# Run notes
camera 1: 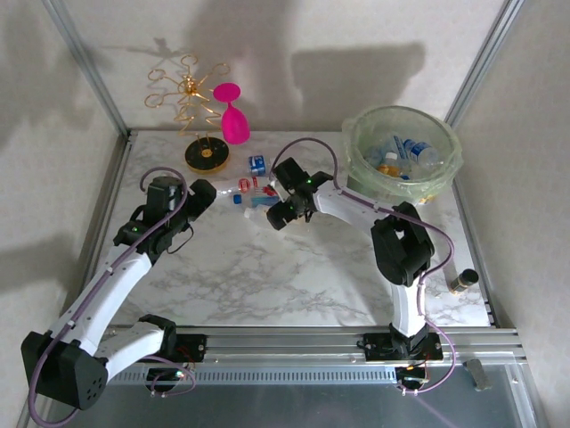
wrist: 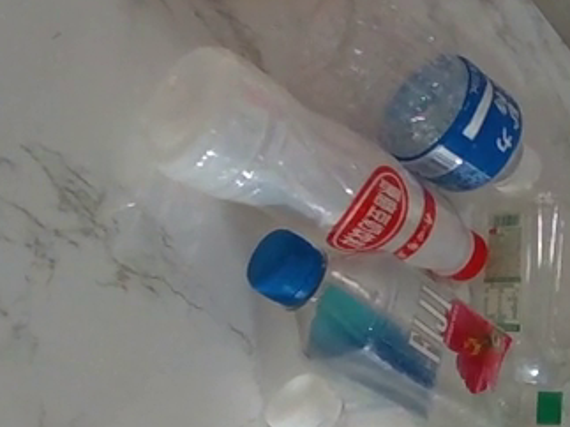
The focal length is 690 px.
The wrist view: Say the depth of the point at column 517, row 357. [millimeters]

About 373 millimeters from the camera.

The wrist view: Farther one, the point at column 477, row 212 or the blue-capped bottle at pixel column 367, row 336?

The point at column 477, row 212, it's more distant.

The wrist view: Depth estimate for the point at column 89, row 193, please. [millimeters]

293 millimeters.

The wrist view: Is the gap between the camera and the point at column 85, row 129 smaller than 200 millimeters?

No.

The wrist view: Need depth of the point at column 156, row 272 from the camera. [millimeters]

Roughly 303 millimeters from the viewpoint.

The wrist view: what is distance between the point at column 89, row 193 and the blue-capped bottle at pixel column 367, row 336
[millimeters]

roughly 135 millimeters

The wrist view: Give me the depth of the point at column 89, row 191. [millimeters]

It's 293 millimeters away.

